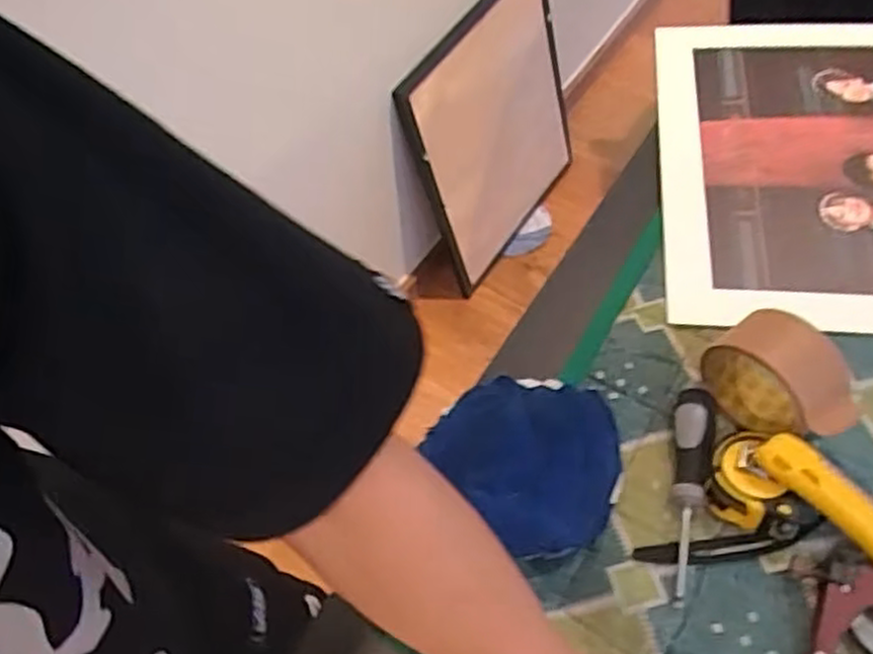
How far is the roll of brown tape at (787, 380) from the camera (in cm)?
56.6
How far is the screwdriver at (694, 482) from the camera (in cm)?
55.4
